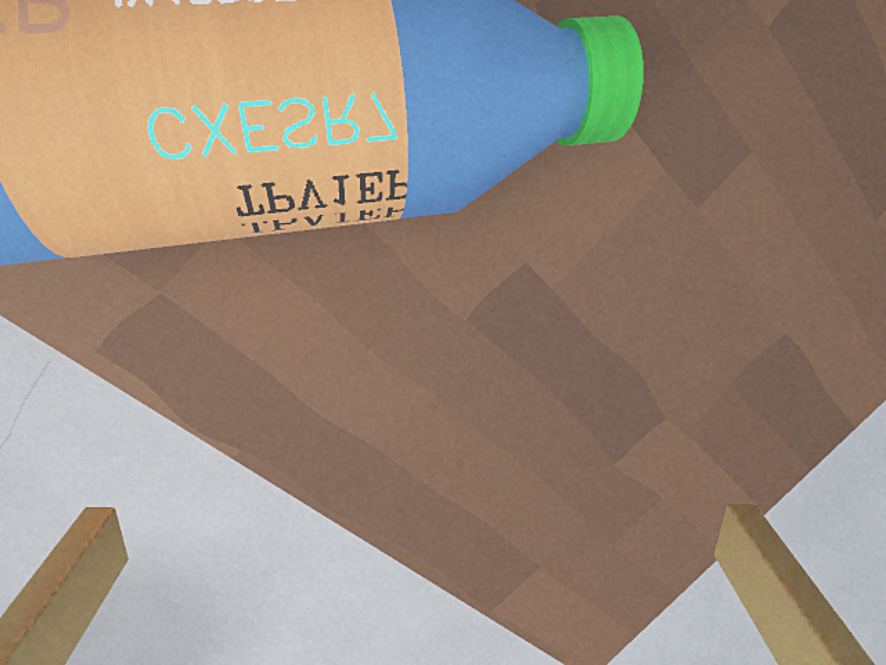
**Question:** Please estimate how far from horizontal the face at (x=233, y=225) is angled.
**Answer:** 54°

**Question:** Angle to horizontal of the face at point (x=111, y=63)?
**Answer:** 20°

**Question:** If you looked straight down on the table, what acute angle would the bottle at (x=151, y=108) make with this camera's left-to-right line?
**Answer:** 4°

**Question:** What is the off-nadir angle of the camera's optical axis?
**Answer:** 25°

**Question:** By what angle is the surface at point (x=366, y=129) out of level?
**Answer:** 9°

